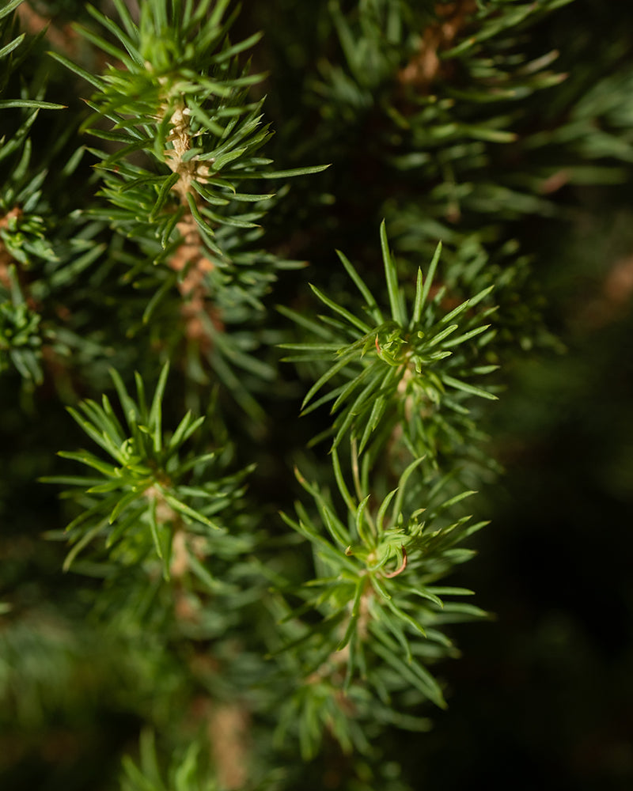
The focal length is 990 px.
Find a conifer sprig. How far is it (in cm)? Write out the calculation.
Pixel: (398, 360)
Endpoints: (308, 391), (493, 336)
Size in the image = sqrt((493 - 308)**2 + (391 - 336)**2) = 193 px
Real size ~ 2.0 cm
Depth = focal length * real size / size in the image = 990 * 2.0 / 193 = 10.3 cm
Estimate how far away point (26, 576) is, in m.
0.134
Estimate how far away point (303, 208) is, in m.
0.117
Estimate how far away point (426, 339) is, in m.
0.099
